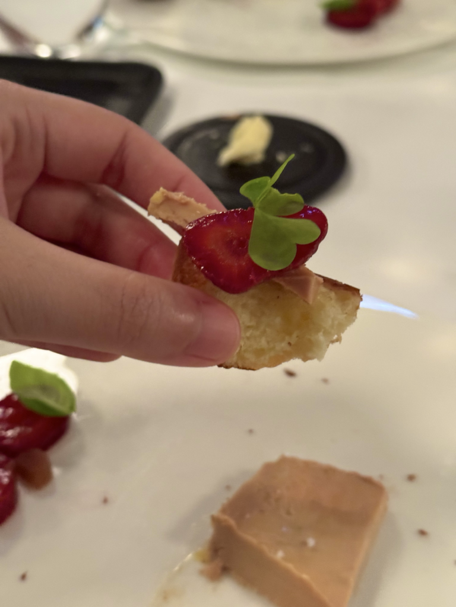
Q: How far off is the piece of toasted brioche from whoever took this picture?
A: 22 centimetres
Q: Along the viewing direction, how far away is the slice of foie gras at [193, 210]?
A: 22 centimetres
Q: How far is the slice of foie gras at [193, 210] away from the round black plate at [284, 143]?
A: 20 centimetres
